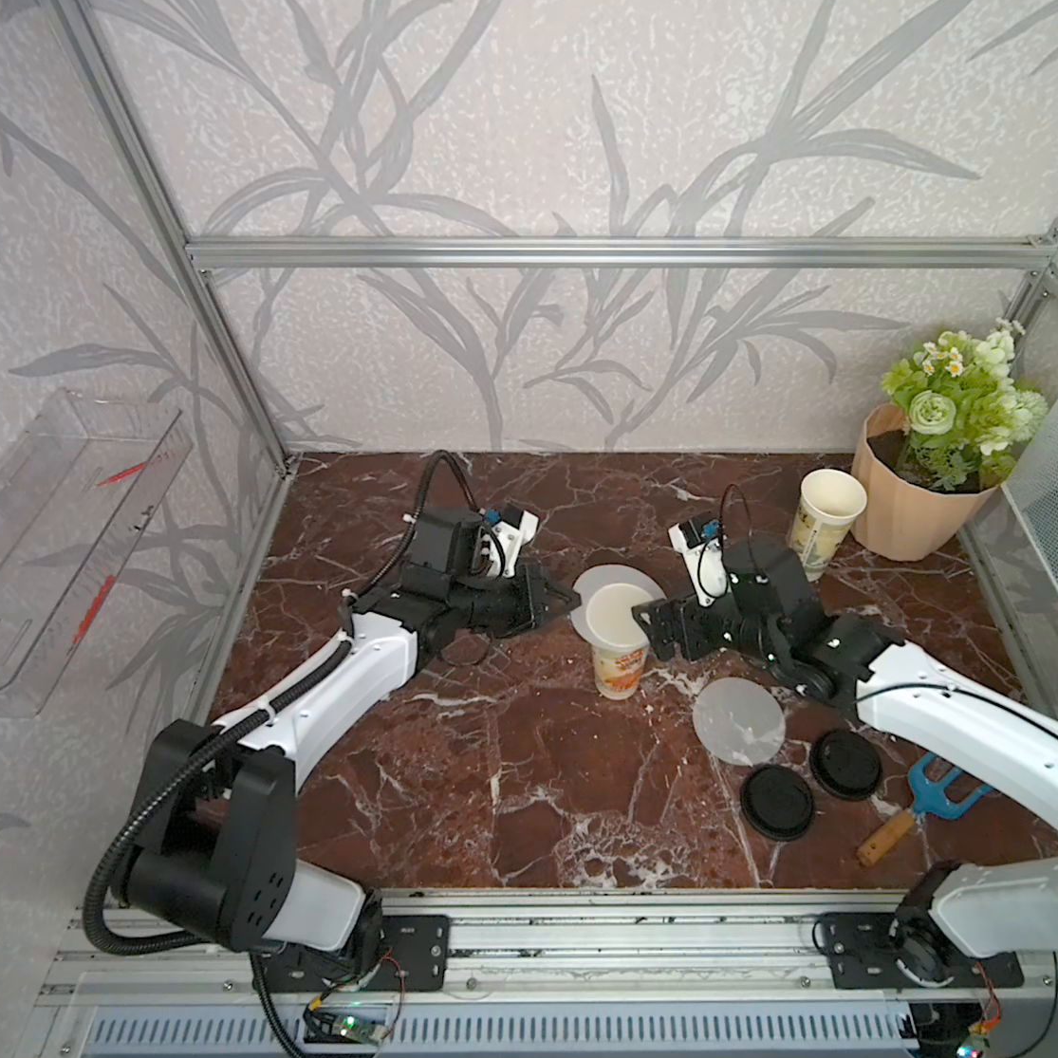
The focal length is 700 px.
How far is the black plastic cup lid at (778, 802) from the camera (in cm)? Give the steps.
Edge pixels: (758, 835), (798, 770)
Real size ≈ 9.3 cm
Size in the image = √((798 − 758)² + (835 − 770)²) = 76 px
Distance from the camera = focal length × real size ÷ size in the image = 700 × 9.3 ÷ 76 = 85.7 cm
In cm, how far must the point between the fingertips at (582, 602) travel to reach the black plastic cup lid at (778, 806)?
34.0
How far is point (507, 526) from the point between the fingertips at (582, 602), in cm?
12.9
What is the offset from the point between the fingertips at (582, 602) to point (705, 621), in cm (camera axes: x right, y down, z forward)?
12.7, 0.7, -10.9
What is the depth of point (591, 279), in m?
1.02
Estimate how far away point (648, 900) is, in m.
0.81
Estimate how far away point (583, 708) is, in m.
0.94
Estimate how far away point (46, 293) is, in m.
0.74
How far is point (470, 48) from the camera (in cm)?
79.7
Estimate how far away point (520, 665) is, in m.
0.97
